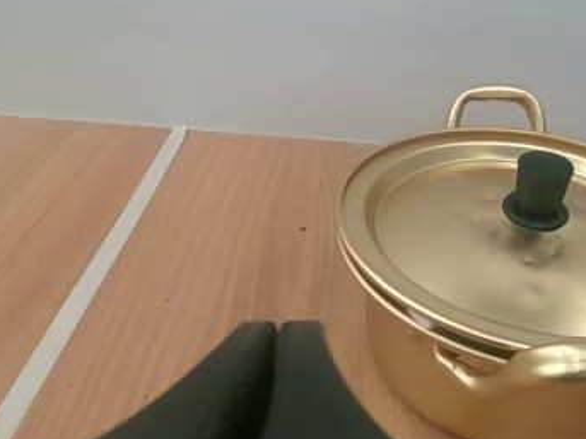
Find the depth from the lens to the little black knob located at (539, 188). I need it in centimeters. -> 26.4 centimeters.
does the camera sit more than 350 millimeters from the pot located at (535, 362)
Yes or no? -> No.
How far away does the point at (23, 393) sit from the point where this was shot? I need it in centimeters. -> 30.0 centimeters.
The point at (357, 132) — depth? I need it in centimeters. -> 49.6 centimeters.
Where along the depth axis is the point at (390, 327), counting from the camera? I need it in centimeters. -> 26.5 centimeters.
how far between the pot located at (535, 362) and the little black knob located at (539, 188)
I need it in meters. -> 0.086 meters.
